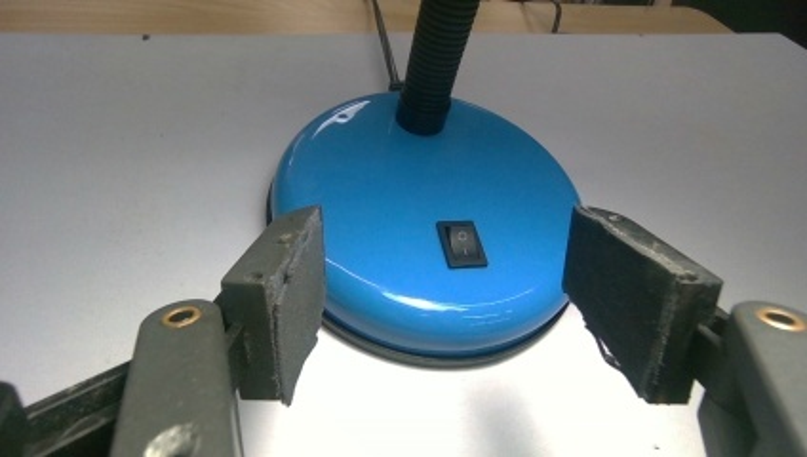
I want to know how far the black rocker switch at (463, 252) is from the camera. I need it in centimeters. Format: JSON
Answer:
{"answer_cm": 15.1}
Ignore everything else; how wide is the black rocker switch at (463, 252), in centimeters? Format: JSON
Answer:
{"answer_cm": 1.4}
